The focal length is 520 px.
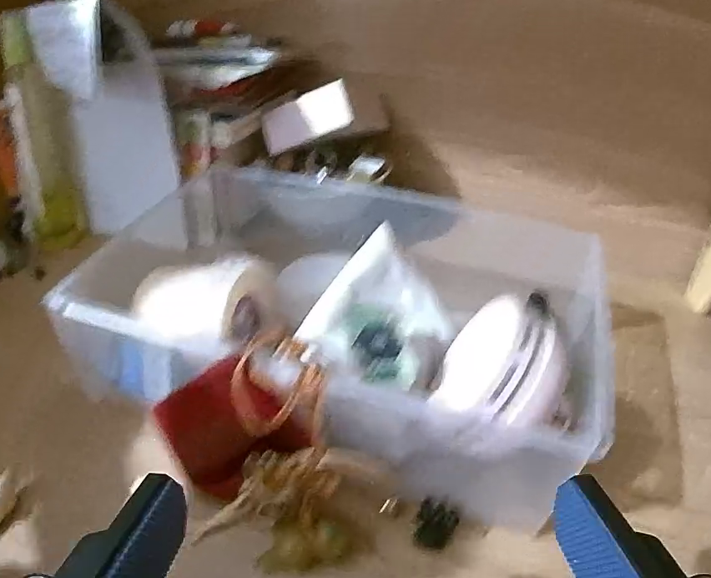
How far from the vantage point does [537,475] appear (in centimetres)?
17.6

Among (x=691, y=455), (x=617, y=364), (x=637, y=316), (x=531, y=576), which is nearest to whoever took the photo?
(x=531, y=576)

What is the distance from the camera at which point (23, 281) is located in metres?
0.37

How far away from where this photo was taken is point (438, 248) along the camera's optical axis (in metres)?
0.32

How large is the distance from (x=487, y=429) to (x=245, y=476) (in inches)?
4.17

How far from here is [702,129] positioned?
30.9 centimetres

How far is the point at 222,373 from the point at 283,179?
0.551 feet

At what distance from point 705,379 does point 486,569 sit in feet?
0.67

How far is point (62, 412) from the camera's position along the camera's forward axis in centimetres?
26.2

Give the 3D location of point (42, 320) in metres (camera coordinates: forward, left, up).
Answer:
(0.332, 0.232, -0.017)

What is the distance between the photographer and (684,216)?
1.144 ft

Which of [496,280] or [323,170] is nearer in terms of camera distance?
[496,280]

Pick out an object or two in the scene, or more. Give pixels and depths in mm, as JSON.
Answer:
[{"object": "white tape roll", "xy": [201, 297], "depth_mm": 238}, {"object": "round white jar", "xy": [510, 352], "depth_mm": 174}]

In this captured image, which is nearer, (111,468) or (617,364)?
(111,468)

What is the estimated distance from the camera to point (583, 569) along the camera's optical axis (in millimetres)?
87

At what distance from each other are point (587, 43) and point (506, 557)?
335 mm

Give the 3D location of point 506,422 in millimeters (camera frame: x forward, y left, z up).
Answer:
(167, -52, -45)

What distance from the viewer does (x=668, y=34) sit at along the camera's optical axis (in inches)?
11.24
